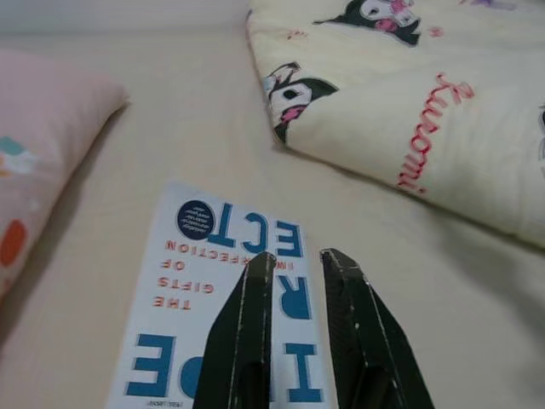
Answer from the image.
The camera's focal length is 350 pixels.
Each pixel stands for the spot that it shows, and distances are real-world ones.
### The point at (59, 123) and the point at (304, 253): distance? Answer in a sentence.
They're about 29.9 cm apart.

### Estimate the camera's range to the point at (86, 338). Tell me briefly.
Roughly 28.0 cm from the viewpoint.

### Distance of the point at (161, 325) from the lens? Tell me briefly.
Roughly 25.0 cm.

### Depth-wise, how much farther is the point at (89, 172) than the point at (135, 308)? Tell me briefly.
17.9 cm farther.

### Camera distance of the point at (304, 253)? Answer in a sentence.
The camera is 33.6 cm from the point at (304, 253).

